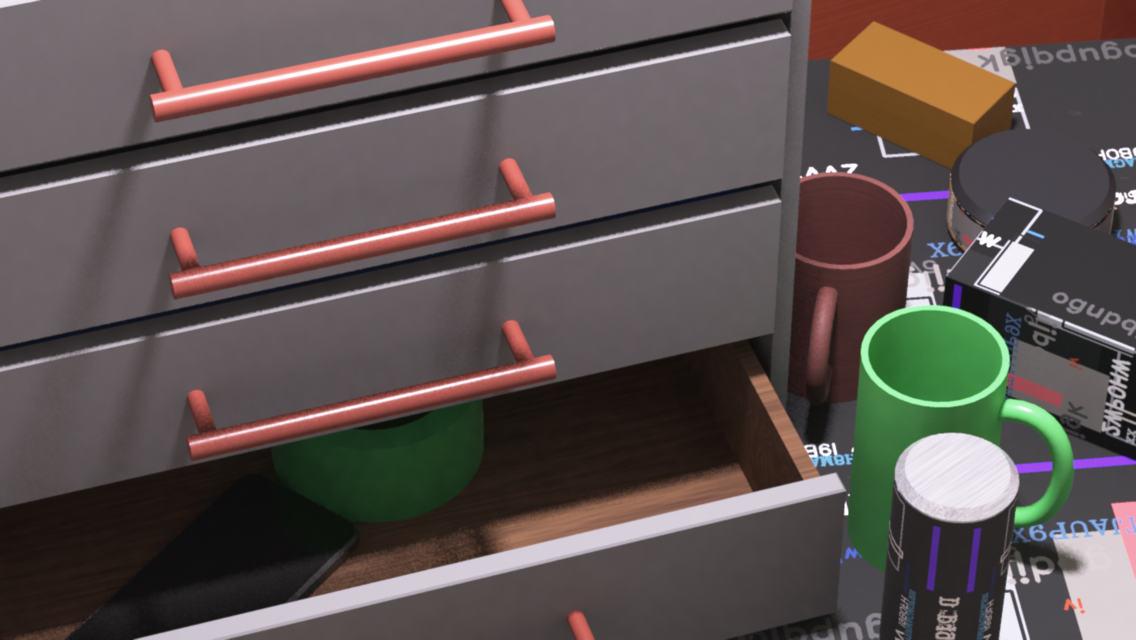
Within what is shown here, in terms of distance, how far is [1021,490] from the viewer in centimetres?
161.9

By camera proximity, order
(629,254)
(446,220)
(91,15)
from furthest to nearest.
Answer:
(629,254), (446,220), (91,15)

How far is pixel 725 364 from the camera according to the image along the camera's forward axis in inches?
63.02

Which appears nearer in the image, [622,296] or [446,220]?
[446,220]

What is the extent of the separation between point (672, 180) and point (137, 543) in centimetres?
31.7

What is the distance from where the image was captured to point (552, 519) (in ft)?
5.210

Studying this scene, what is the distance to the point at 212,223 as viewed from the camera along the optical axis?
139.7 centimetres

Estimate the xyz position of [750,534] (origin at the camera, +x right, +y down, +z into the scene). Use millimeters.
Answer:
(80, 95, 1492)

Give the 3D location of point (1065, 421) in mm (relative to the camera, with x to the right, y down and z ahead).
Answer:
(242, 50, 1643)

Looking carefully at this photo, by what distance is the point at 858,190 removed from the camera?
1.656m

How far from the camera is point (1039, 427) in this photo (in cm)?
151.9

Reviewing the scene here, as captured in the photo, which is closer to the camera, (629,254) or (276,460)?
(629,254)

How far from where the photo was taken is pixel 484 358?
4.919ft

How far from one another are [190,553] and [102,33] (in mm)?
329

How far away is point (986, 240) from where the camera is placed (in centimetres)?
164.6

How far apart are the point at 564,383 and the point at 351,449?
0.470ft

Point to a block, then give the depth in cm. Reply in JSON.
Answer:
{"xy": [917, 94], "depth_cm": 178.0}

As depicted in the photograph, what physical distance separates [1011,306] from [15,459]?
48.3 cm
